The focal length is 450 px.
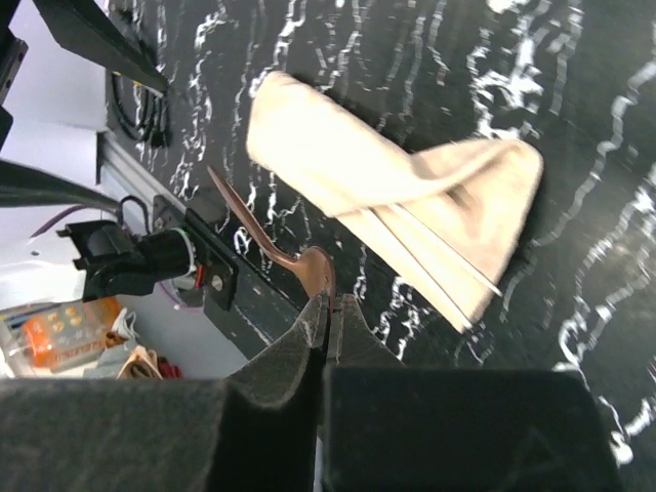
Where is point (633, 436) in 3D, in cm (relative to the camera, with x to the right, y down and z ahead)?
(18.8, 11.7, 25.7)

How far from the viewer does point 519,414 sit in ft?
0.100

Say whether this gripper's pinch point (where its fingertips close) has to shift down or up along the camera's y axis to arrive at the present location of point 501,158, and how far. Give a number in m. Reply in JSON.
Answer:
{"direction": "up", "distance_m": 0.073}

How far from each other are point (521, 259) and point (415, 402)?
282mm

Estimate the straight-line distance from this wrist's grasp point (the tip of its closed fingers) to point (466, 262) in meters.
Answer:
0.146

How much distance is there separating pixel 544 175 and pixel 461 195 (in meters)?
0.051

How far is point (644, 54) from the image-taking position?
0.217 meters

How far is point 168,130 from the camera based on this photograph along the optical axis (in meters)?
0.583

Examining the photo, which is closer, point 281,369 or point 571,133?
point 281,369

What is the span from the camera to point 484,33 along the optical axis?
27.3cm

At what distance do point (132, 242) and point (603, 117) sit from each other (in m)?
0.488

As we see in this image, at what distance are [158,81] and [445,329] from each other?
278 mm

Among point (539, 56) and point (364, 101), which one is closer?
point (539, 56)

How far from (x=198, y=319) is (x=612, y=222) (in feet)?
1.772

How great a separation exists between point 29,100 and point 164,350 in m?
0.418

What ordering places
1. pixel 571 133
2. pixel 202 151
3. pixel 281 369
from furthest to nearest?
1. pixel 202 151
2. pixel 571 133
3. pixel 281 369

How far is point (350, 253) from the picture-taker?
0.398 meters

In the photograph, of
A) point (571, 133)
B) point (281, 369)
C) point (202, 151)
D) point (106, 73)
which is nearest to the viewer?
point (281, 369)

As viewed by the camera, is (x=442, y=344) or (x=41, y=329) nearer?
(x=442, y=344)

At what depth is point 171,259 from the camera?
561 millimetres

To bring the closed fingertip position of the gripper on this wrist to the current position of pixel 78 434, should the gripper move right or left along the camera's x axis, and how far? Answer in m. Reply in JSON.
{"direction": "left", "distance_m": 0.019}

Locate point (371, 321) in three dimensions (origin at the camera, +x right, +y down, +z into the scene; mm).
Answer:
(39, 67, 396)

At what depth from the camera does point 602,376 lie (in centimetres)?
26.4

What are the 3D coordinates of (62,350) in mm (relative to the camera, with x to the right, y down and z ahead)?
(-460, 181, 792)

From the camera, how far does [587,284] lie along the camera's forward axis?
0.260m

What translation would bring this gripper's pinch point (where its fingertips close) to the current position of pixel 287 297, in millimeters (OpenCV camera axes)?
(-44, 37, 332)

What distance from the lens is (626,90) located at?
0.226 meters
